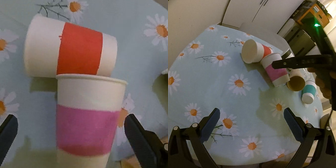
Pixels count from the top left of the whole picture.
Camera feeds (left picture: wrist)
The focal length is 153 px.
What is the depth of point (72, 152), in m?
0.123
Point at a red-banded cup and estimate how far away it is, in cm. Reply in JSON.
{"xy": [71, 48], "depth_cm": 14.1}
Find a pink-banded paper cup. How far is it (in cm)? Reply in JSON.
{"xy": [86, 123], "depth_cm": 12.1}
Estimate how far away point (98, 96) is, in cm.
11.9
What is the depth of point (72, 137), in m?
0.124
